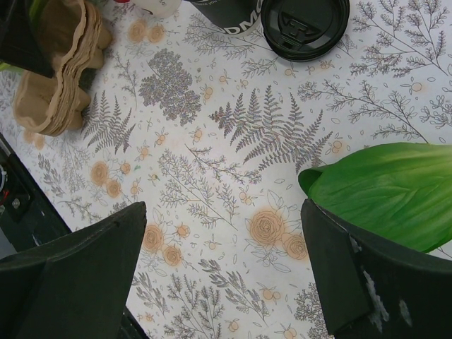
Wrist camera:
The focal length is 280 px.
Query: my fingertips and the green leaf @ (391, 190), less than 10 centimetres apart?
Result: Nope.
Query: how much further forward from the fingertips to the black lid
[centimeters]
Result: 23.4 centimetres.
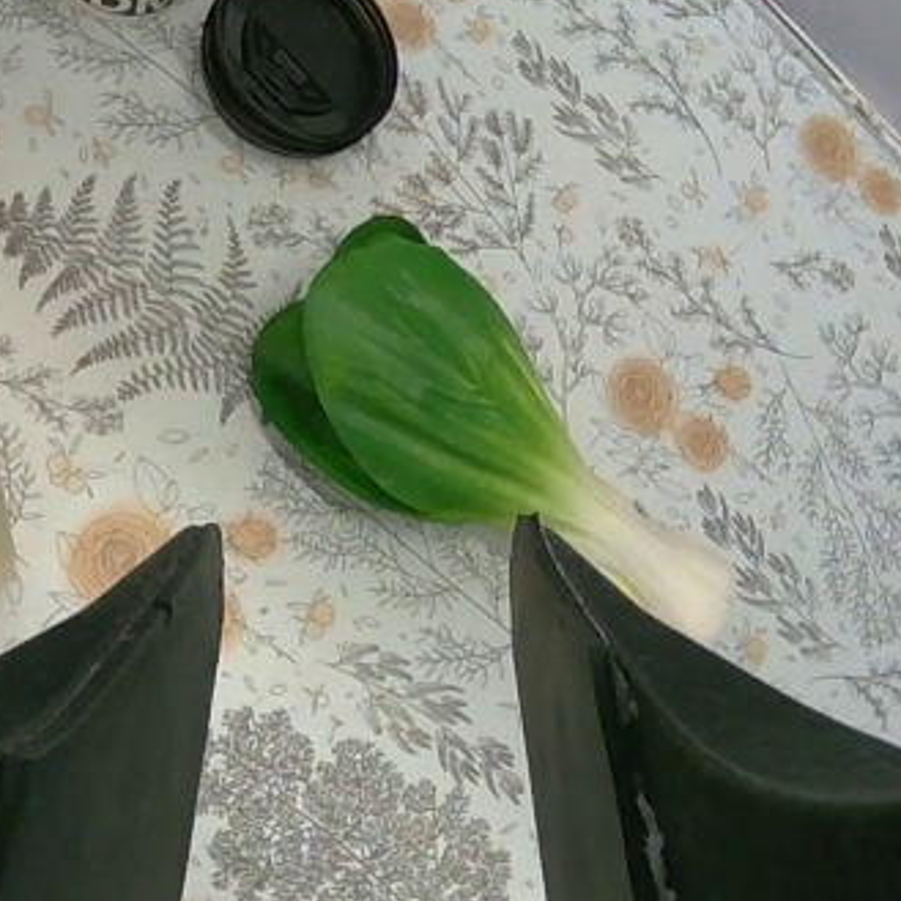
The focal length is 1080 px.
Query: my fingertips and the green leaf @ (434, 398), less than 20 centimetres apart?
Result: Nope.
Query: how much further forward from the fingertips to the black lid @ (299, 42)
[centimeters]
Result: 36.8 centimetres.
